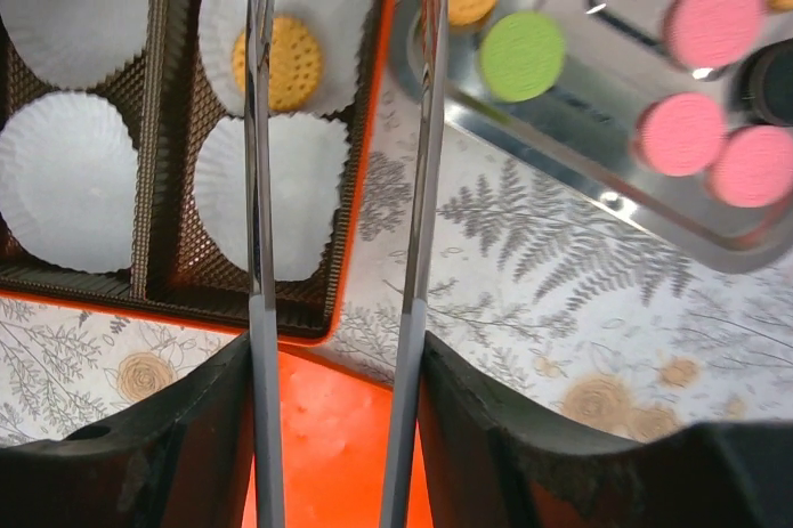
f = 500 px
* **the paper cup at column 64, row 159 distance along gripper axis:** 15.2 centimeters
* **the tray at column 565, row 130 distance along gripper axis:** 16.1 centimeters
* **the orange cookie at column 297, row 51 distance along gripper axis:** 17.8 centimeters
* **the pink cookie at column 757, row 170 distance along gripper axis:** 13.8 centimeters
* **the paper cup at column 64, row 159 L/R:** left
* **the orange cookie at column 297, row 51 lateral offset from jaws:** 2.2 centimeters to the left
